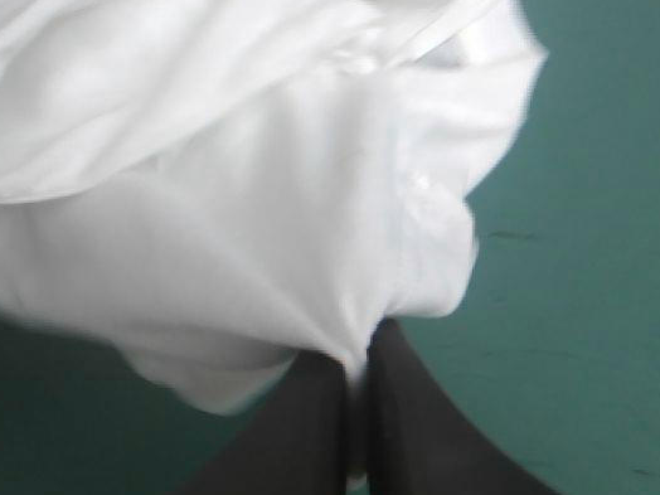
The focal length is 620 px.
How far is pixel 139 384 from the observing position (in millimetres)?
237

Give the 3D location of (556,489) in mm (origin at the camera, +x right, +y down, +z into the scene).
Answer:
(91, 97, 259)

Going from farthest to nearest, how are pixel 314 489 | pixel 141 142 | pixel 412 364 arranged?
1. pixel 141 142
2. pixel 412 364
3. pixel 314 489

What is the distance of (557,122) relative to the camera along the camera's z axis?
0.781 ft

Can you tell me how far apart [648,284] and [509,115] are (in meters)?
0.090

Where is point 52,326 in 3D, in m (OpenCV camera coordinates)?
(-0.098, 0.028, 0.226)

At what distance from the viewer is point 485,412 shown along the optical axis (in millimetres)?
252

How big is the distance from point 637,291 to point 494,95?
100 mm

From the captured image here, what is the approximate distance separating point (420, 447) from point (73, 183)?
0.162 meters

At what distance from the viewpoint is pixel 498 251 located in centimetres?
24.4

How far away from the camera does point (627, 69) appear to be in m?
0.237

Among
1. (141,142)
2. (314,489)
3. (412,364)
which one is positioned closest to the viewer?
(314,489)

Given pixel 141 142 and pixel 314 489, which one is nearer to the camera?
pixel 314 489

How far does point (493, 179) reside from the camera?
23.9cm

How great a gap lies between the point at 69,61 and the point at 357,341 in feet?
0.493

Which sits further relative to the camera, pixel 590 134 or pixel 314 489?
pixel 590 134

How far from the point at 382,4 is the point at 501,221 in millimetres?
94

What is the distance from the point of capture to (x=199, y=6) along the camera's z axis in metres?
0.210

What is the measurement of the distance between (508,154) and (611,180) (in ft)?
0.144

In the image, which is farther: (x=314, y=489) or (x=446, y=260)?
(x=446, y=260)

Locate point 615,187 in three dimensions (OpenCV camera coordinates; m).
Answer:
(0.113, -0.024, 0.245)

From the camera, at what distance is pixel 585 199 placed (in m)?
0.244

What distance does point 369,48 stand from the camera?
21.6cm
